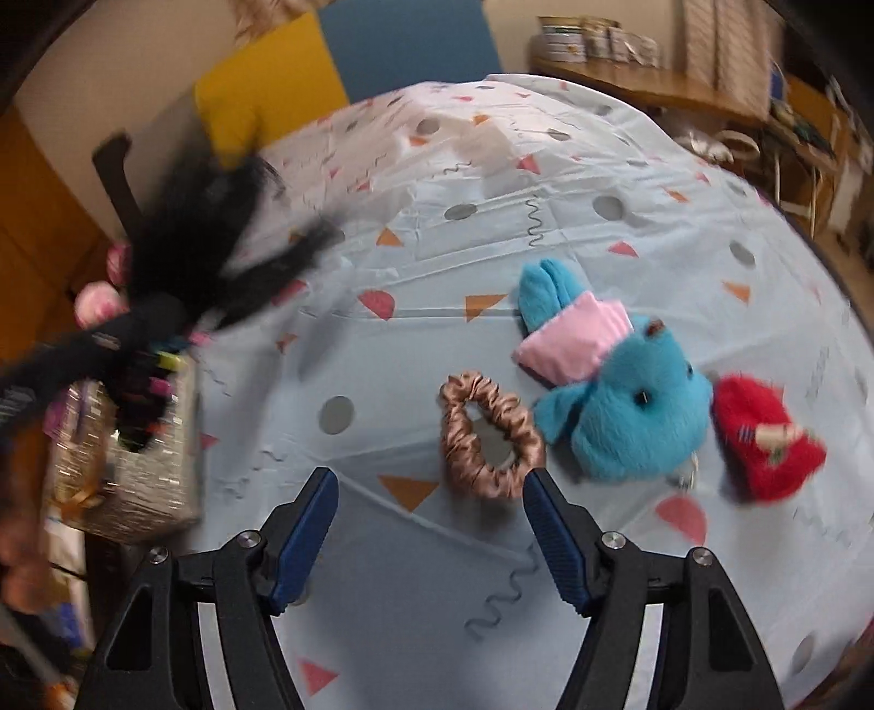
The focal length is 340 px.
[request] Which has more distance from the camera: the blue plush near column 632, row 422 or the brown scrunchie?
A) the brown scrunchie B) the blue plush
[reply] A
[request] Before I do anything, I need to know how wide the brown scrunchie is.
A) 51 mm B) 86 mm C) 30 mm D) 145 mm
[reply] A
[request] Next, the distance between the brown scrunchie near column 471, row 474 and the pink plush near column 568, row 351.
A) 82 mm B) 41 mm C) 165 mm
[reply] A
